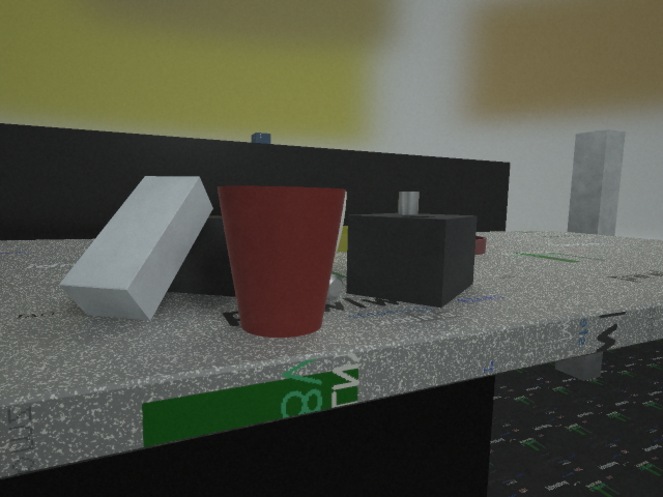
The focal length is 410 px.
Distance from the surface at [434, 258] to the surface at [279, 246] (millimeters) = 125
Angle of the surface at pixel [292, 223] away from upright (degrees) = 9
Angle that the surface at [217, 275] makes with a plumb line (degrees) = 0
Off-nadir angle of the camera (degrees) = 83
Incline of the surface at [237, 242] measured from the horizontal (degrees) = 81
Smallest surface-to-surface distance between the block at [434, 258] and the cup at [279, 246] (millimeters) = 58
